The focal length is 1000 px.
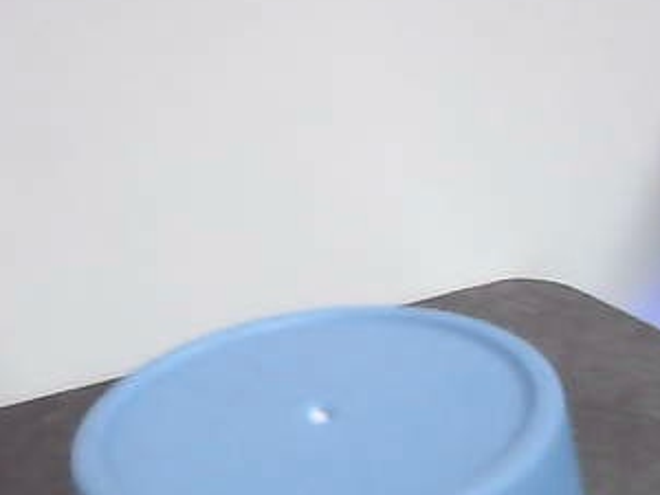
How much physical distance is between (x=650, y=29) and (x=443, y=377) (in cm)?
83.6

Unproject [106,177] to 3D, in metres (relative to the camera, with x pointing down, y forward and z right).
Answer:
(-0.045, 0.658, -0.144)

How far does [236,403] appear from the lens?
111 millimetres

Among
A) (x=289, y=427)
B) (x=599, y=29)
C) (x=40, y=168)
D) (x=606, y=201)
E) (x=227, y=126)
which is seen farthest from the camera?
(x=606, y=201)

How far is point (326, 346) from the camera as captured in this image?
120 millimetres

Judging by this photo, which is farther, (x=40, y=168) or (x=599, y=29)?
(x=599, y=29)

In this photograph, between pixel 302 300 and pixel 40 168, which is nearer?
pixel 40 168

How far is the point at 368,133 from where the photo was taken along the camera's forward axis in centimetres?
76.0

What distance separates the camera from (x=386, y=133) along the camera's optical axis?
2.522 feet

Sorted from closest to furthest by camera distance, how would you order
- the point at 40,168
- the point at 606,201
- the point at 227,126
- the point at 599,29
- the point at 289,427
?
1. the point at 289,427
2. the point at 40,168
3. the point at 227,126
4. the point at 599,29
5. the point at 606,201

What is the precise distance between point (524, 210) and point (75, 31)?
42.8 cm

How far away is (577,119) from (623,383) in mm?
242

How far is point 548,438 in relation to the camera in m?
0.101

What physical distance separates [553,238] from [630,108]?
13.1 centimetres

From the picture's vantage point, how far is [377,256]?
2.663 ft

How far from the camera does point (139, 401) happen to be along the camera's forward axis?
0.373 ft

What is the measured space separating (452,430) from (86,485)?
0.125 feet

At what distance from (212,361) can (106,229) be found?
0.568 m

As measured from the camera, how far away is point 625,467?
656 millimetres

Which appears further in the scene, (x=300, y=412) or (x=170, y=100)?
(x=170, y=100)

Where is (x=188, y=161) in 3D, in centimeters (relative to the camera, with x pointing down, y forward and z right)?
(-5.7, 68.7, -9.6)

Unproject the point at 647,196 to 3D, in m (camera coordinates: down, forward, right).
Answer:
(-0.048, 0.963, 0.304)

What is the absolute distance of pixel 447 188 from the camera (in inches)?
32.43
